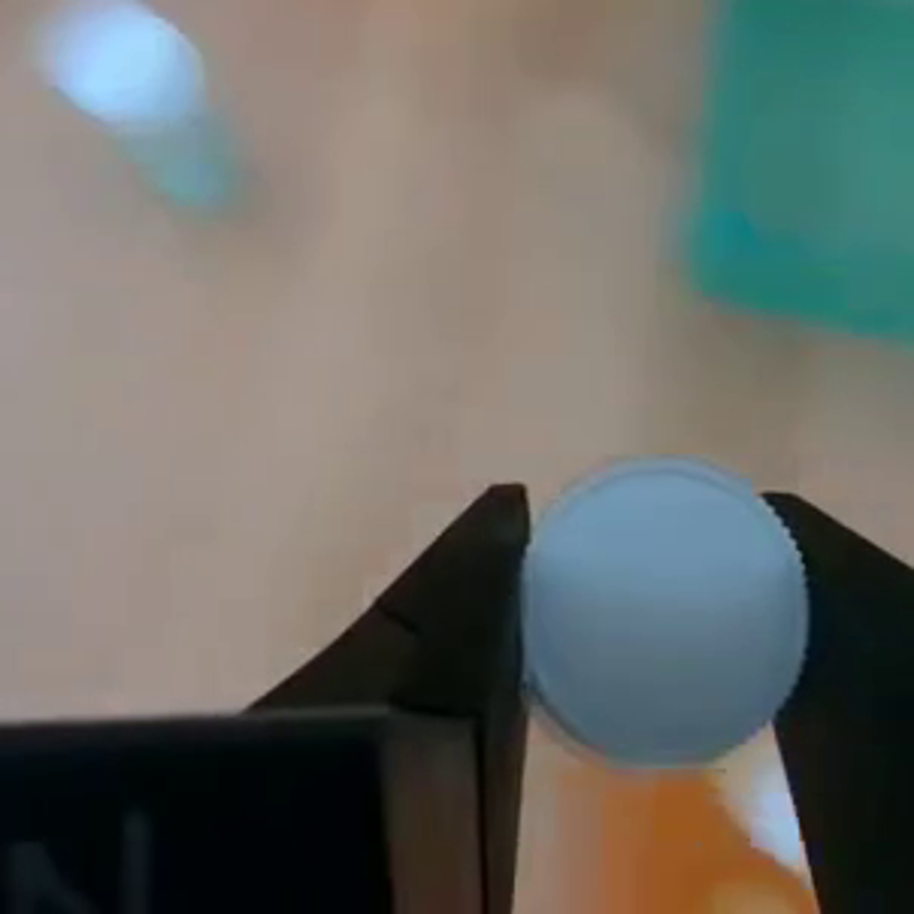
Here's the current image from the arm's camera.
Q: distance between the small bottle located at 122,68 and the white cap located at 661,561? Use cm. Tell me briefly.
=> 18.0 cm or so.
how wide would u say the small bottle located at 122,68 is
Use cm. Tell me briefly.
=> About 2.6 cm.
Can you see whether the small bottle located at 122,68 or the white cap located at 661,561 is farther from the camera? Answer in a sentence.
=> I'd go with the small bottle.
